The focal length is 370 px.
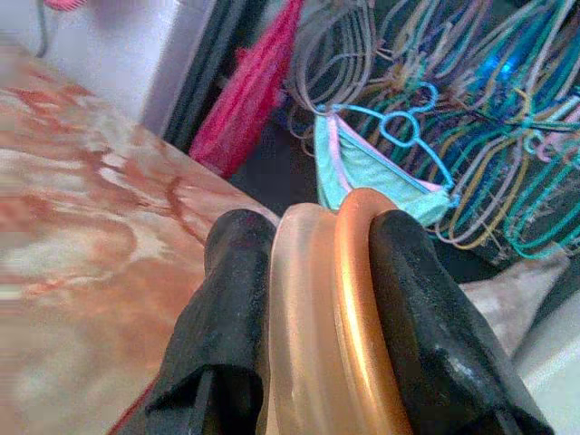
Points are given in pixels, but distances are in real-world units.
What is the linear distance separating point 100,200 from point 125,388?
0.189 metres

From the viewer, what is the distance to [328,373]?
6.8cm

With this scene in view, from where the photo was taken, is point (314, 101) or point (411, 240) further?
point (314, 101)

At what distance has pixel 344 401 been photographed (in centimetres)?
6.5

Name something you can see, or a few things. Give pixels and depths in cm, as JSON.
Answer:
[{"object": "orange disc", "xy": [339, 308], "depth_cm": 7.3}]

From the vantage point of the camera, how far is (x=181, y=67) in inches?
27.35

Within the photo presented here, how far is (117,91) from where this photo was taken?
2.209 feet

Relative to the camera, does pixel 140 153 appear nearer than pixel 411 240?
No

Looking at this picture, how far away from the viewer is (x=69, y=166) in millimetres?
356

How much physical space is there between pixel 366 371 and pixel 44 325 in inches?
8.92

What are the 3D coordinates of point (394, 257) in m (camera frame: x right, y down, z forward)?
(0.021, 0.008, 0.076)

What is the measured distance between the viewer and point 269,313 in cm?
7.8

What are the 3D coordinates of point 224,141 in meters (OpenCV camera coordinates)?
(-0.112, -0.122, 0.588)

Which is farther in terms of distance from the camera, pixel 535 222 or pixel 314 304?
pixel 535 222

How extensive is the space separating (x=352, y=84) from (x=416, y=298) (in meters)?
0.598

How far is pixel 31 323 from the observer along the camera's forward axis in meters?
0.216

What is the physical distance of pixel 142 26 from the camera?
24.55 inches

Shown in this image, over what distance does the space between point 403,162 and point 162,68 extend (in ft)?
1.494
